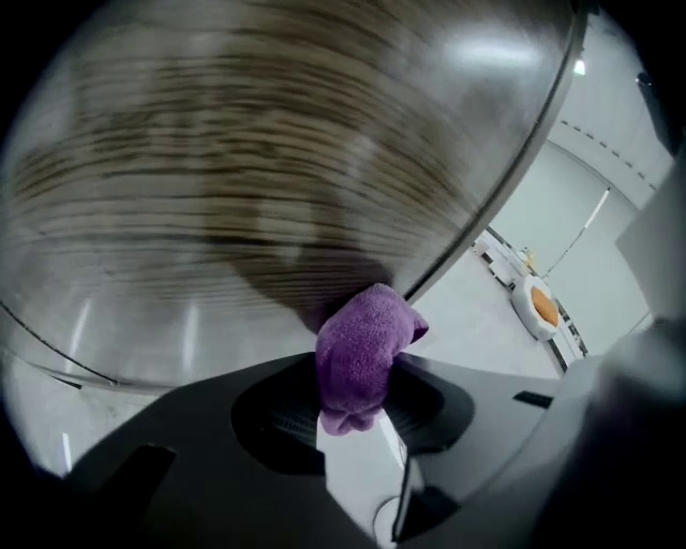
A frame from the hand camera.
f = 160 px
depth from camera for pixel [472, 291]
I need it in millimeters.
around 1181 millimeters

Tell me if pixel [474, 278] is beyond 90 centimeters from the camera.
yes

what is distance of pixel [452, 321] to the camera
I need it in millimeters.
around 807 millimeters

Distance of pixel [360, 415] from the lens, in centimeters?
around 8.2 centimeters

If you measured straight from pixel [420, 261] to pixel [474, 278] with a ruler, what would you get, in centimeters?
around 184.1 centimeters

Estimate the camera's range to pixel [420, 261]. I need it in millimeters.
around 85 millimeters

